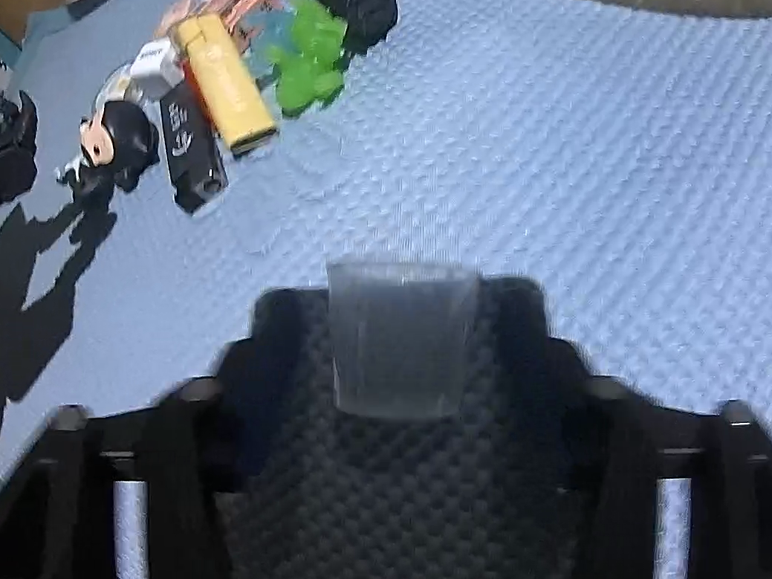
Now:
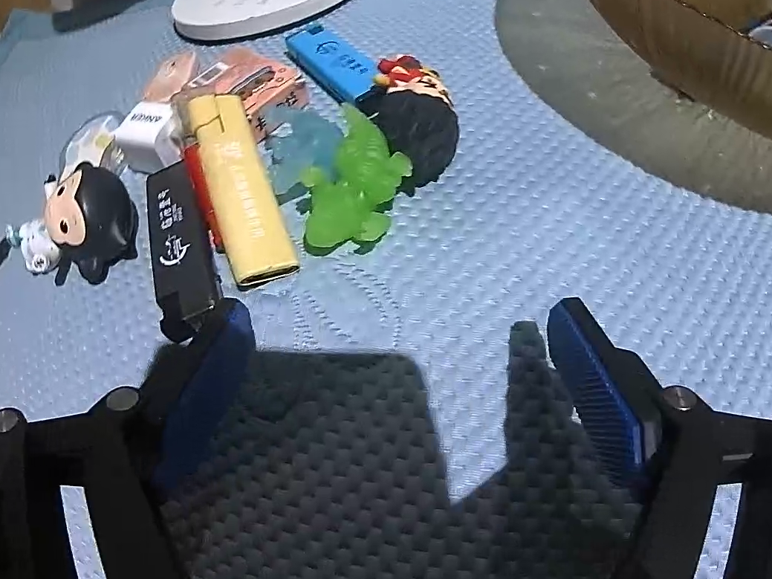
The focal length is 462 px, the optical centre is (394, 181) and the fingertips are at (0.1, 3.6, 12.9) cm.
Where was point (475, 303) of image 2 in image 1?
[415, 124]
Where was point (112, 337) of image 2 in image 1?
[143, 224]
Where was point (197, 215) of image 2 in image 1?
[198, 113]
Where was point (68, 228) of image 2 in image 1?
[100, 150]
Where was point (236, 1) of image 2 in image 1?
out of view
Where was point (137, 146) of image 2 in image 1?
[148, 76]
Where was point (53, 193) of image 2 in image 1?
[85, 129]
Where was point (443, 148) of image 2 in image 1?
[382, 9]
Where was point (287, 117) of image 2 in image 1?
[260, 20]
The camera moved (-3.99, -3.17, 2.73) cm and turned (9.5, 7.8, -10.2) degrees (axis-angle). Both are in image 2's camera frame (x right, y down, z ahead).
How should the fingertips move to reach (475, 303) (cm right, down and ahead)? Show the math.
Same point in image 1: (415, 124)
Lens distortion: small
Without the rotation = (415, 124) rotated by (-9.5, -7.8, 10.2) degrees = (355, 200)
Parallax in x = 355 - 475 = -120 px
Pixels from centre = 355 - 394 = -39 px
Depth = (focal length × move right - pixels from centre × move ahead) / parallax = (462 × (-3.99) - (-39) × 2.73) / (-120) = (-1843.38 - (-106.47)) / (-120) = -1736.91 / (-120) = 14.5 cm
Right of the camera = (x - centre x) × depth / focal length = (475 - 394) × 14.5 / 462 = 2.5 cm
Down from the camera = (y - centre y) × depth / focal length = (303 - 181) × 14.5 / 462 = 3.8 cm
From the fingertips = (right, down, depth) - fingertips = (2.5, 3.8, 14.5) - (0.1, 3.6, 12.9) = (2.4, 0.2, 1.6) cm
Would the fingertips close on that exact spot? maybe
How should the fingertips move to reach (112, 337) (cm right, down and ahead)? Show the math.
Same point in image 1: (143, 224)
Lens distortion: too large to triangulate
Depth by eye ≈ 14.7 cm
Right of the camera ≈ -10.9 cm
Down from the camera ≈ 6.0 cm
From the fingertips = (right, down, depth) - fingertips = (-10.9, 6.0, 14.7) - (0.1, 3.6, 12.9) = (-11.0, 2.4, 1.8) cm
Would the fingertips close on that exact spot? no
